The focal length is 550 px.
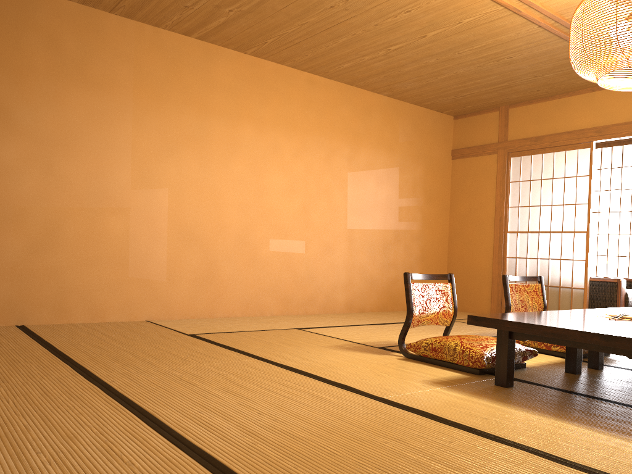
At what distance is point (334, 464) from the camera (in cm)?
166

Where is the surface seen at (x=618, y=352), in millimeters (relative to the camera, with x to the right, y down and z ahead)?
(1320, 454, 2386)

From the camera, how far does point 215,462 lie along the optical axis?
163cm

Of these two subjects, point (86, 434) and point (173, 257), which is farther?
point (173, 257)

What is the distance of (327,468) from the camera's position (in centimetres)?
163

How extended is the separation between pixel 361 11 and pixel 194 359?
285 cm

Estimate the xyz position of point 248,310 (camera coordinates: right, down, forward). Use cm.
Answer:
(-65, 60, 527)

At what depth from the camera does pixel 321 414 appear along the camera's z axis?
2.17 meters

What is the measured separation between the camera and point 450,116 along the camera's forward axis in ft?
23.1

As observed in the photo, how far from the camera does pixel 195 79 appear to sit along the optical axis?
4885 millimetres

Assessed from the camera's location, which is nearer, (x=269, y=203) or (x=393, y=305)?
(x=269, y=203)

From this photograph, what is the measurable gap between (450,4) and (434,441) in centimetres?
326

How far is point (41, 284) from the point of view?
4.15 metres

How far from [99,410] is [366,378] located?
1.34 metres

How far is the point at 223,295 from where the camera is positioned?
16.7ft

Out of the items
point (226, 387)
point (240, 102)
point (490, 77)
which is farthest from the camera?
point (490, 77)

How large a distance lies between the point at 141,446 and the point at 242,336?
92.0 inches

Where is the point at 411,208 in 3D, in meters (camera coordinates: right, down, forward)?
(1.16, -0.48, 6.64)

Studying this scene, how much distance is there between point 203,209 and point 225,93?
1.10m

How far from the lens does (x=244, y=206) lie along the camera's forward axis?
5.21 meters

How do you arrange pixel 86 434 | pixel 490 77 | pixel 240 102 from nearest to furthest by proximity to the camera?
1. pixel 86 434
2. pixel 240 102
3. pixel 490 77

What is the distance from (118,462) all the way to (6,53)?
11.7 feet

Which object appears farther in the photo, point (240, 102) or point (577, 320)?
point (240, 102)
